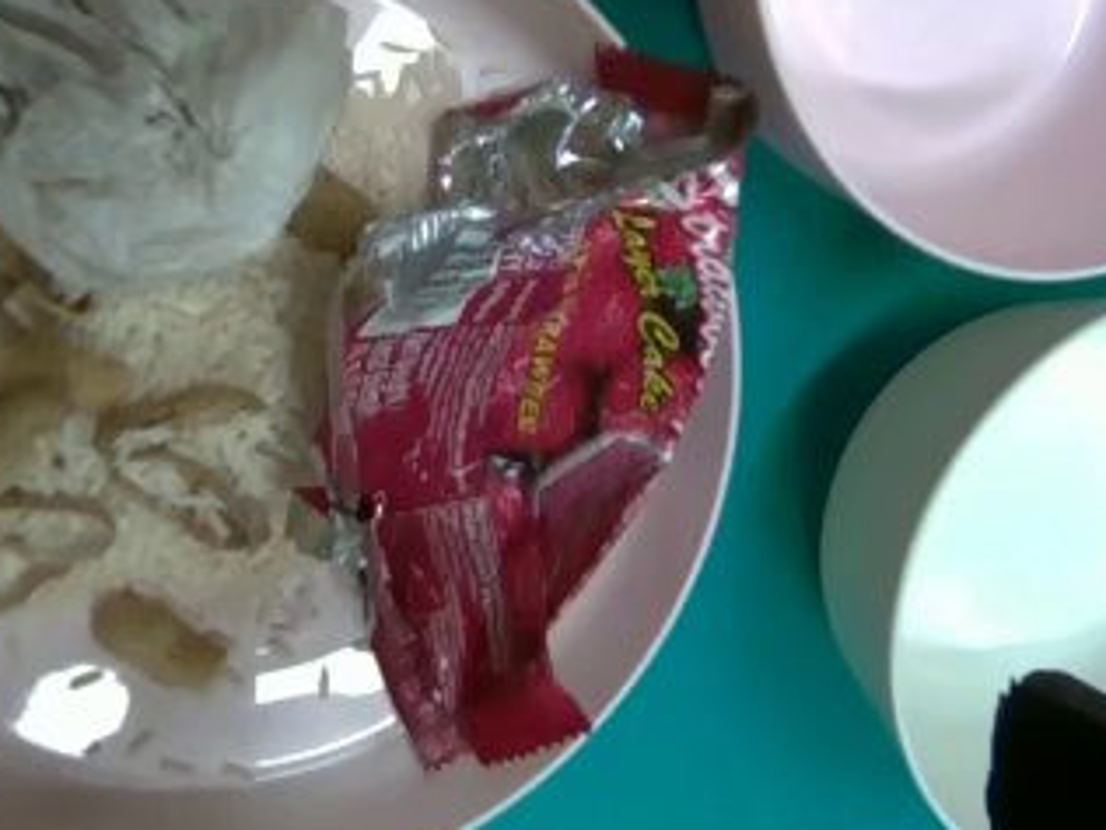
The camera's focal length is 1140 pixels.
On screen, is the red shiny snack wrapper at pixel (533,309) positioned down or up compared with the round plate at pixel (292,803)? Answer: up
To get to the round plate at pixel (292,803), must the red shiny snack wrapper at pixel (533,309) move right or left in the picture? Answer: left
